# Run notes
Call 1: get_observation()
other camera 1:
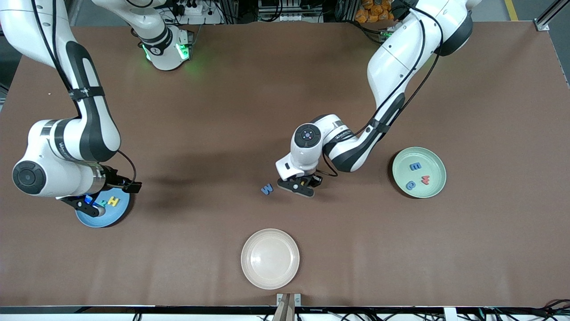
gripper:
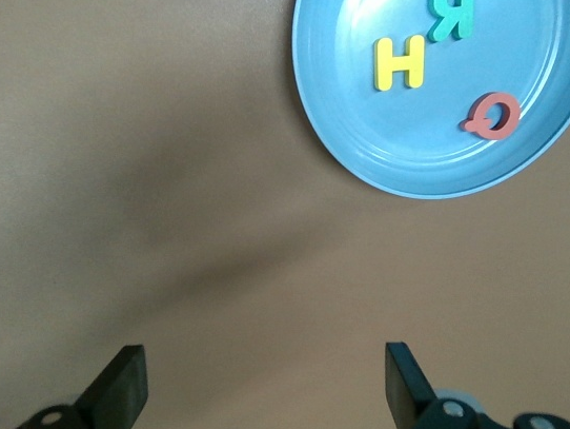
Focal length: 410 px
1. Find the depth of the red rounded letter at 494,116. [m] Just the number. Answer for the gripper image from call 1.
0.273
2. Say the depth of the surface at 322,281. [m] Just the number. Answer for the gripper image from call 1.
0.317
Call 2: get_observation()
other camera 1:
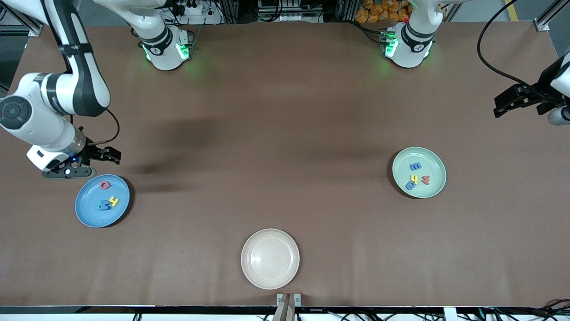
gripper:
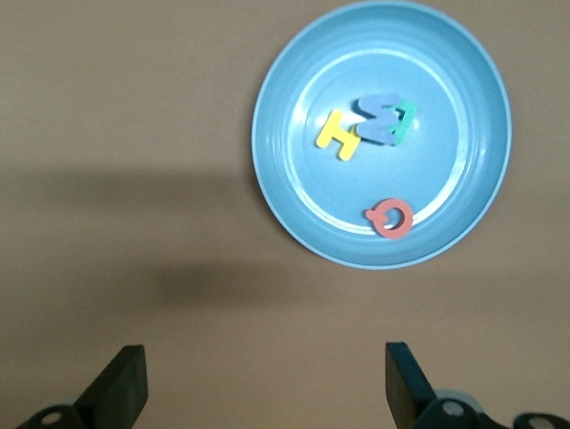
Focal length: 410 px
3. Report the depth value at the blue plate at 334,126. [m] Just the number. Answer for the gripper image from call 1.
0.254
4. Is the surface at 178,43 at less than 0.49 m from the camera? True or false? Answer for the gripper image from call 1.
True
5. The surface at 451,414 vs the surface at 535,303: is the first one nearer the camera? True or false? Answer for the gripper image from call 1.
True
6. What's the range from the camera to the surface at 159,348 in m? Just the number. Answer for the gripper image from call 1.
0.326
